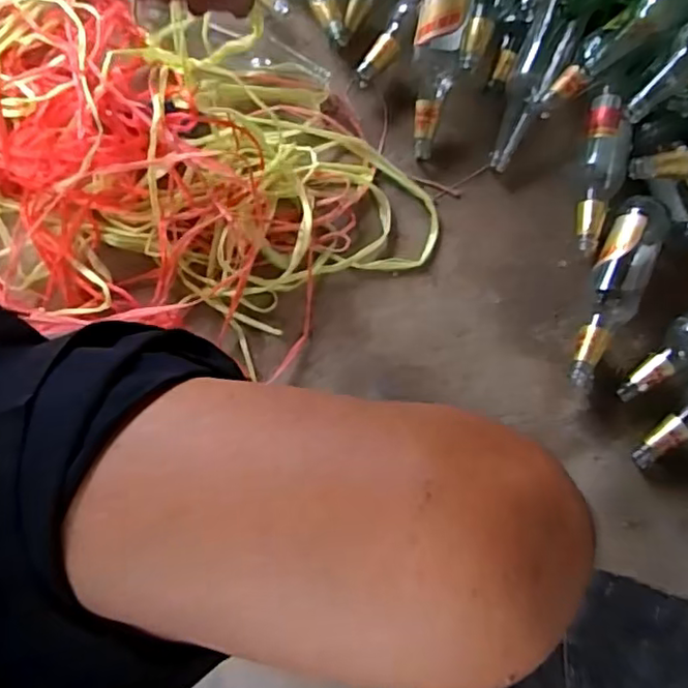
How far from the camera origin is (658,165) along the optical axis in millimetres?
772

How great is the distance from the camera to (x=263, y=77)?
86.2 centimetres

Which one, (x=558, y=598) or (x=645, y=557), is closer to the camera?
(x=558, y=598)

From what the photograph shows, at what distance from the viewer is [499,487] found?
238 millimetres

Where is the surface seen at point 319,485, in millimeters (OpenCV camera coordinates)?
(-9, 53, 242)

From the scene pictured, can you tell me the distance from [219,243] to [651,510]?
61.6cm

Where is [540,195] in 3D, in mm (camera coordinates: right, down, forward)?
(278, -211, 879)

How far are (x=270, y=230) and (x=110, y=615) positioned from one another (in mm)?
558

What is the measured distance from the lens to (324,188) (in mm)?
835

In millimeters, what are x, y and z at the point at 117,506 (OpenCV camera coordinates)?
(-89, 64, 259)

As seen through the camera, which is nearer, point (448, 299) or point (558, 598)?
point (558, 598)

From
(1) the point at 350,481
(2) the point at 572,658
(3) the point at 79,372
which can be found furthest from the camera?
(2) the point at 572,658

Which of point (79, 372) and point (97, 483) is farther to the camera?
point (79, 372)

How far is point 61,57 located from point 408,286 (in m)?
0.511

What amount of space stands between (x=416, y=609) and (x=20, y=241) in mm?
734

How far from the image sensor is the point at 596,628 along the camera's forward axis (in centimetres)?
53.3

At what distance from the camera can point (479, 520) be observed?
23.4 centimetres

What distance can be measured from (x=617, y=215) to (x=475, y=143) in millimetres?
217

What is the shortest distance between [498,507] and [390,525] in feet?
0.133

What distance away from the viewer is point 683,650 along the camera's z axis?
0.537 m

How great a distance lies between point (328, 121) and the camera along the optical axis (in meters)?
0.854

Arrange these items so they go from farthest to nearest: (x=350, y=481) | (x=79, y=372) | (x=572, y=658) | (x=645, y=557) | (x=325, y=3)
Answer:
1. (x=325, y=3)
2. (x=645, y=557)
3. (x=572, y=658)
4. (x=79, y=372)
5. (x=350, y=481)

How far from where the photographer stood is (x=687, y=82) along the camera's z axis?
0.757 metres
